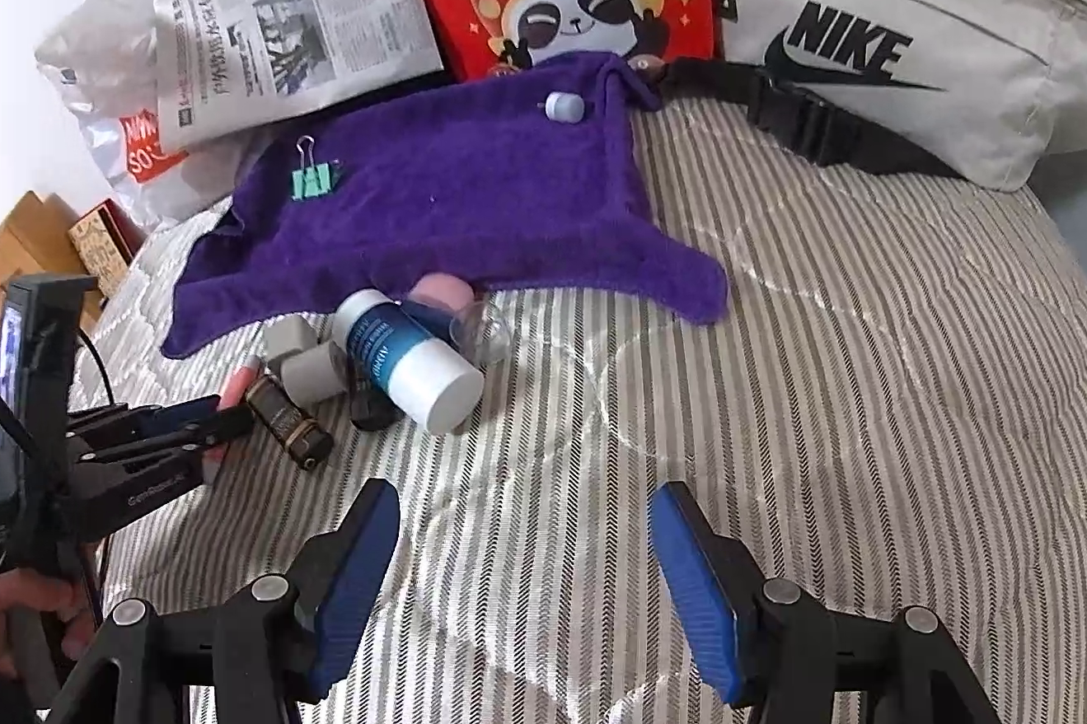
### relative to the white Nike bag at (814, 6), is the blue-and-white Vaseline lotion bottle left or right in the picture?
left

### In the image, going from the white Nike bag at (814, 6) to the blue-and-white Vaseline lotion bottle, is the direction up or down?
down

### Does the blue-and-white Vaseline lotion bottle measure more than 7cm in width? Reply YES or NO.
NO

